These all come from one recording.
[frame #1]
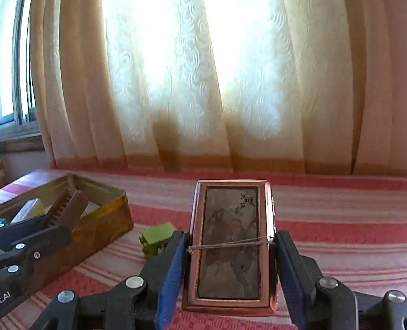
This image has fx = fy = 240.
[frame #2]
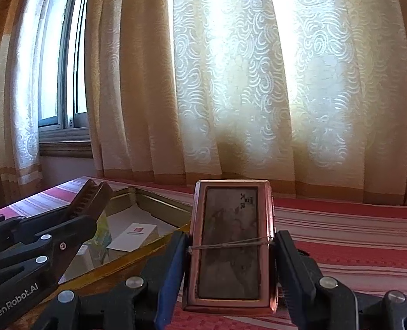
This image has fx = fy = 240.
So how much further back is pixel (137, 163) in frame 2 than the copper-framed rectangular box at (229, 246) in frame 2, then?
Estimated 514 mm.
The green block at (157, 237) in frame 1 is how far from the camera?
249 mm or so.
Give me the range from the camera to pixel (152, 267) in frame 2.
Estimated at 87 mm.
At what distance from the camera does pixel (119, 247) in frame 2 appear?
Somewhere near 267 mm.
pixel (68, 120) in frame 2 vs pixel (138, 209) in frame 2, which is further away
Pixel (68, 120) in frame 2, I'd say.
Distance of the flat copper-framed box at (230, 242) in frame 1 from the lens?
108 mm.
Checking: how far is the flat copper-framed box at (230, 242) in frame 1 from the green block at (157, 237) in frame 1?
Roughly 160 mm in a straight line.
